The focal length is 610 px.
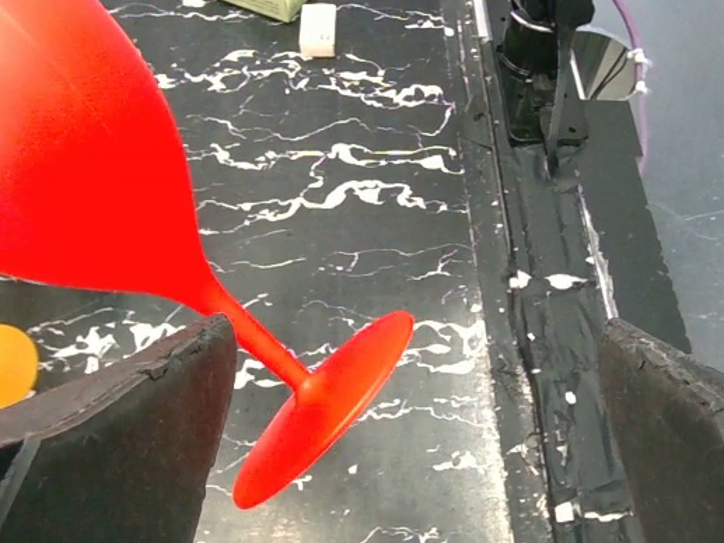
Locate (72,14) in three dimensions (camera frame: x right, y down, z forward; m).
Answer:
(-0.070, -0.062, 0.151)

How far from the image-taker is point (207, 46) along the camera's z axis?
0.575m

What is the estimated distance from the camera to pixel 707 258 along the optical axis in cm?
45.2

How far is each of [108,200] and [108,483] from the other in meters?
0.083

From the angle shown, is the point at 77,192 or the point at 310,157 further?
the point at 310,157

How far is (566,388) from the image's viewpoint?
1.349 feet

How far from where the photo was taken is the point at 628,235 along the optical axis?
461 millimetres

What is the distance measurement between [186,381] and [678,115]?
536 mm

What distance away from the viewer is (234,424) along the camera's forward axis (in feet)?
1.345

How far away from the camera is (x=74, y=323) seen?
449mm

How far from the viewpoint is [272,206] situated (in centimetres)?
48.9

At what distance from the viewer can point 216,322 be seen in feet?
0.468

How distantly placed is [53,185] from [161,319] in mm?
311

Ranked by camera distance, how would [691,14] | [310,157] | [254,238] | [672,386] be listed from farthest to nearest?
[691,14]
[310,157]
[254,238]
[672,386]

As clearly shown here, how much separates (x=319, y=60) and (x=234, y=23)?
3.85 inches

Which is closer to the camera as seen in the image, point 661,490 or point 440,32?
point 661,490

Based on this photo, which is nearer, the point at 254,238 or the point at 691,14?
the point at 254,238

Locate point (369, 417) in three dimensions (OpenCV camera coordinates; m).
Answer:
(0.006, 0.097, 0.408)

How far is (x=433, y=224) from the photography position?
0.475m

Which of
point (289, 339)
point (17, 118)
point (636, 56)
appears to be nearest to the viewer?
point (17, 118)

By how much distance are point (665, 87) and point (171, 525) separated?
57.0cm

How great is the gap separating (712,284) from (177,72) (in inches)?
19.31

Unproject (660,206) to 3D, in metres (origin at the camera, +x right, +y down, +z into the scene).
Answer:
(0.246, -0.054, 0.475)
